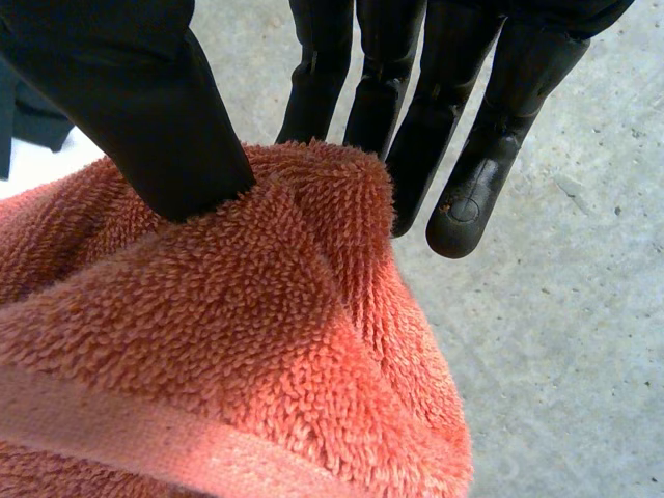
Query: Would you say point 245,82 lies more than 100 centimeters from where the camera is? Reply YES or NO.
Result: NO.
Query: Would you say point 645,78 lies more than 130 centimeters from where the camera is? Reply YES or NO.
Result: NO.
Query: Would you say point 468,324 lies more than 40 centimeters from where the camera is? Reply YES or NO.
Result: YES.
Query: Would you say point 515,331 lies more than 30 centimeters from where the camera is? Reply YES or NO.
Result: YES.
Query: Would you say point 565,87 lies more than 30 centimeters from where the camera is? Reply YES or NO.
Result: YES.
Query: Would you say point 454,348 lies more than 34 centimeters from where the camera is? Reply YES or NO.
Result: YES.
